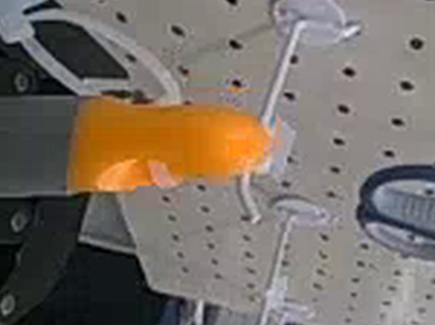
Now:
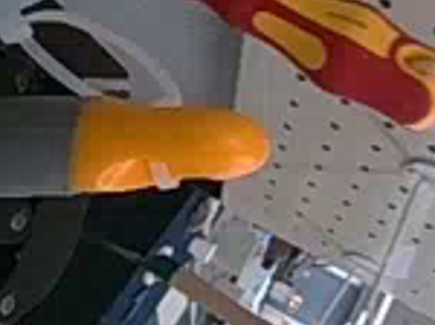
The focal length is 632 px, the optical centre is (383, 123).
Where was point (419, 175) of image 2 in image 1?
[286, 211]
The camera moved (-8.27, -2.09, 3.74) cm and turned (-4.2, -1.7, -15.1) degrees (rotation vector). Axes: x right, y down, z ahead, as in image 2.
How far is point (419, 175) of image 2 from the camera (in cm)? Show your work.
In image 1: (286, 211)
Lens distortion: small
With the camera's turn undone = (286, 211) rotated by (4.2, 1.7, 15.1) degrees = (292, 139)
Parallax in x = 292 - 419 = -127 px
Pixels from centre = 292 - 383 = -91 px
Depth = (focal length * move right - pixels from centre * move ahead) / parallax = (632 * (-8.27) - (-91) * 3.74) / (-127) = (-5226.64 - (-340.34)) / (-127) = -4886.3 / (-127) = 38.5 cm
